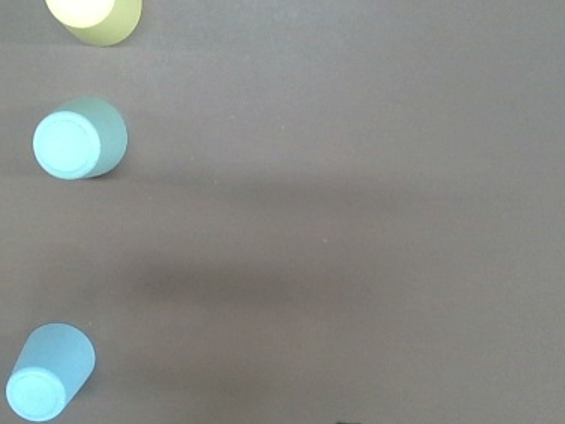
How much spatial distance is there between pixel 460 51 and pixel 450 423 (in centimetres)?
38.7

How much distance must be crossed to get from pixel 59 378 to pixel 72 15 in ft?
1.030

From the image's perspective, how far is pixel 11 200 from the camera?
54.6 cm

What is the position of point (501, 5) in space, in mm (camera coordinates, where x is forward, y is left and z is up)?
(554, -195, 186)

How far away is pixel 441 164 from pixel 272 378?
27.8 cm

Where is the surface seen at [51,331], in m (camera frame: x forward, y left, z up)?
(0.563, 0.234, -0.122)

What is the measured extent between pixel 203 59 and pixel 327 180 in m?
0.165

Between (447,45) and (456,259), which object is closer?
(447,45)

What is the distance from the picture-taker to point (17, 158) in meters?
0.538

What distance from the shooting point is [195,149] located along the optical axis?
0.554m

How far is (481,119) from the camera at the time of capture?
1.890ft

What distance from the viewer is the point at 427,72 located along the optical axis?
56.1 centimetres

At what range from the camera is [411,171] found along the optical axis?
58.0cm

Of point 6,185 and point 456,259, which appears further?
point 456,259

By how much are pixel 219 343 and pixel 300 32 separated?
1.047 ft

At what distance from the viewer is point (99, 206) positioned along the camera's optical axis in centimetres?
55.6

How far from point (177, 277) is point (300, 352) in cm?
15.2

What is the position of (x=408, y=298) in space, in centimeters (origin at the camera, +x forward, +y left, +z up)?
(61.1, -12.6, -8.9)

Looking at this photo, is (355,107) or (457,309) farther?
(457,309)

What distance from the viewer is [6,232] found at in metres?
0.552

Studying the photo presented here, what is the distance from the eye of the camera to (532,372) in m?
0.643
